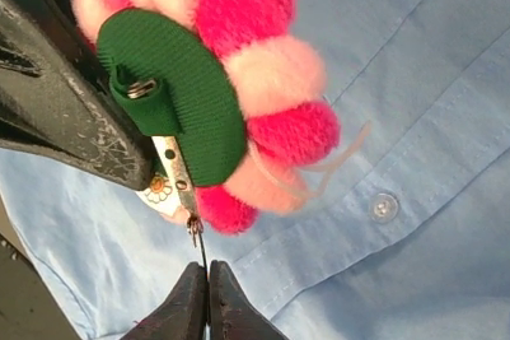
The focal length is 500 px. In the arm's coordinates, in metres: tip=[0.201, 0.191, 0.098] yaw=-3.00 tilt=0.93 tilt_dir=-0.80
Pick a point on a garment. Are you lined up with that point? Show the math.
Garment: pixel (463, 251)
Spot straight below the gripper: (321, 227)
Offset right in the picture ≈ 0.054 m
Offset up in the picture ≈ -0.003 m
Picture right, in the arm's axes = (cos(yaw), sin(yaw)) = (cos(-3.00), sin(-3.00)) = (-0.990, -0.141)
Picture up, in the arm's axes = (-sin(yaw), cos(yaw)) = (0.141, -0.990)
Move = offset right · picture right + offset up · picture up = 0.054 · (-0.990, -0.141) + (-0.003) · (0.141, -0.990) = (-0.054, -0.005) m
Goal = tip + move = (0.201, 0.191) + (-0.054, -0.005) = (0.147, 0.186) m
Distance to move = √((-0.054)² + (-0.005)²) = 0.054 m
Lined up (within 0.02 m)? 0.054 ≥ 0.02, so no
